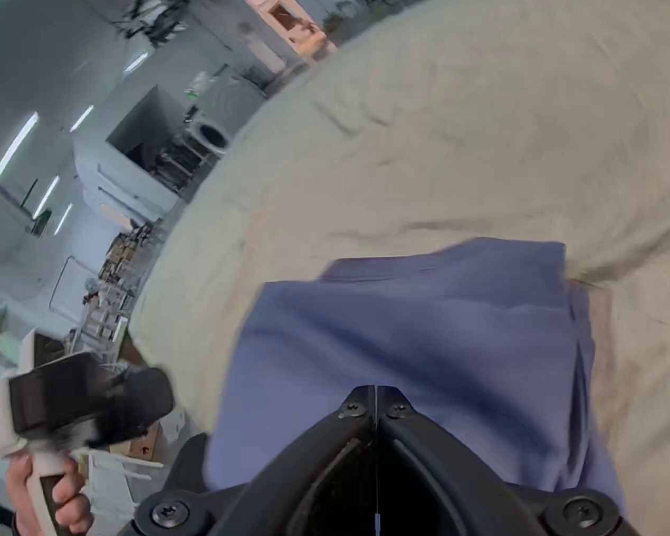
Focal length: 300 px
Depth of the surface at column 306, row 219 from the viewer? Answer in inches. About 12.5 in.
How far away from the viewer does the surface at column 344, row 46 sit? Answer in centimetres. About 83.5 cm.
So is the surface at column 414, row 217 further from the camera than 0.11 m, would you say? Yep.
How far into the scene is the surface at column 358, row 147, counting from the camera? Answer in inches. About 12.8 in.
